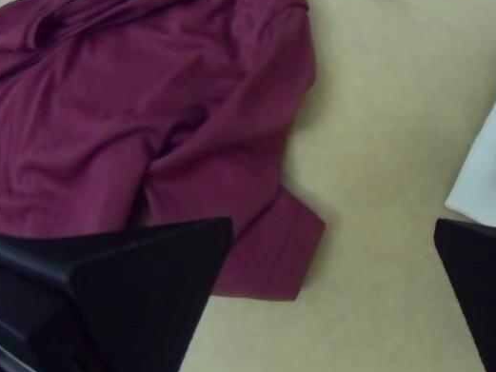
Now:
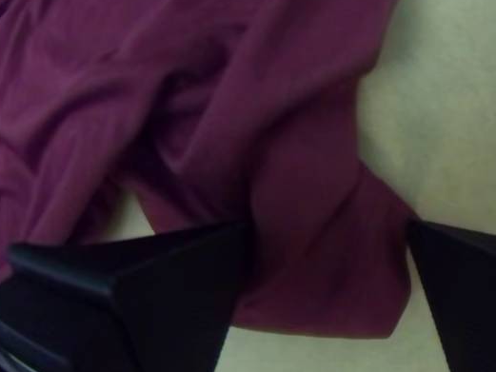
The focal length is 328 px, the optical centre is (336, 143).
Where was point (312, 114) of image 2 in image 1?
[259, 156]
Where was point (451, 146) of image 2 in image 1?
[352, 175]
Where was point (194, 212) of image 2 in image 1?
[188, 215]
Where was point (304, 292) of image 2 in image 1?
[256, 265]
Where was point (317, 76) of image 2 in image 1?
[261, 133]
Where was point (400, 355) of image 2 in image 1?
[327, 321]
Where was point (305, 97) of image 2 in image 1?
[254, 145]
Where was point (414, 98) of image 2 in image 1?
[326, 146]
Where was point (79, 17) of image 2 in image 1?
[97, 83]
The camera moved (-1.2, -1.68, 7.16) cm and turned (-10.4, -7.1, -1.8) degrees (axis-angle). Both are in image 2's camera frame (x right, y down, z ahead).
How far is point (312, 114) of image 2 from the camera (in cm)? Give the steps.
Match in image 1: (259, 156)
Lens distortion: small
Without the rotation = (259, 156) rotated by (10.4, 7.1, 1.8) degrees = (301, 95)
Disparity in y = 95 - 114 = -19 px
Pixels from centre = 95 - 143 = -48 px
Depth = (focal length × move down - pixels from centre × move ahead) / disparity = (328 × (-1.68) - (-48) × 7.16) / (-19) = (-551.04 - (-343.68)) / (-19) = -207.36 / (-19) = 10.9 cm
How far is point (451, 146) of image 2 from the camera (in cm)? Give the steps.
Match in image 1: (352, 175)
Lens distortion: too large to triangulate
Depth ≈ 12.7 cm
